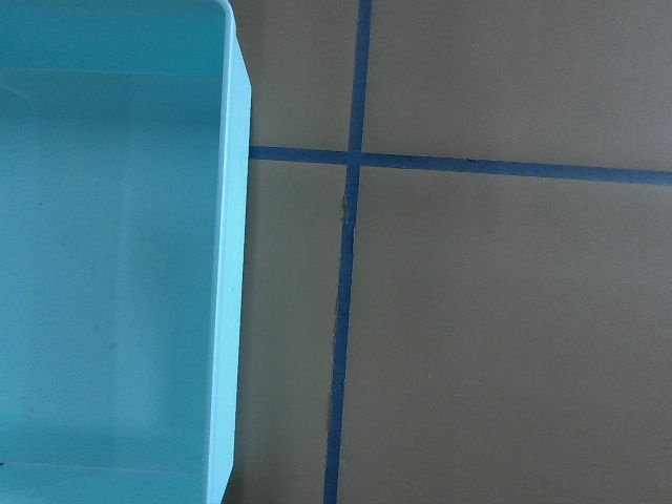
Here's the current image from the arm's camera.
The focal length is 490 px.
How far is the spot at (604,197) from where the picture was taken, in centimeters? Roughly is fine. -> 37 cm
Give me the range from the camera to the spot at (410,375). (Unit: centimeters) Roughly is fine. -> 37 cm
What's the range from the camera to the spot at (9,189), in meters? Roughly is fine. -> 0.37 m
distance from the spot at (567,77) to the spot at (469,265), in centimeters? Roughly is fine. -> 16 cm
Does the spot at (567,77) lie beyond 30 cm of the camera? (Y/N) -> Y
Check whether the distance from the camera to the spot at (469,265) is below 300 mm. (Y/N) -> N
